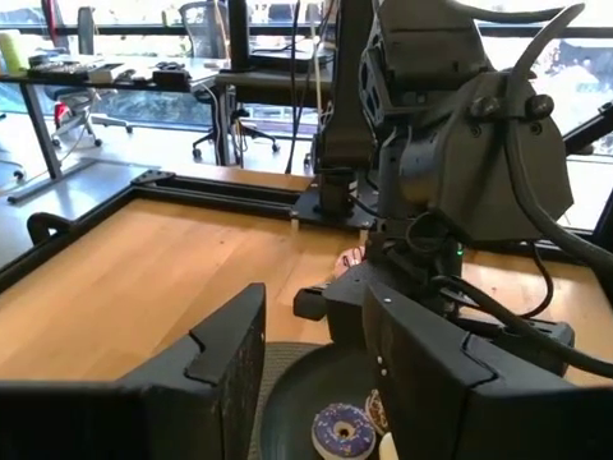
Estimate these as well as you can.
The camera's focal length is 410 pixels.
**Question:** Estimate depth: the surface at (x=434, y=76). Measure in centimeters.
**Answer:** It's about 26.5 centimeters away.

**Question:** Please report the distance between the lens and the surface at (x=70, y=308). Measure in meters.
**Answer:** Around 0.484 meters.

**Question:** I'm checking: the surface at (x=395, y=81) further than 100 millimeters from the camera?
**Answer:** yes

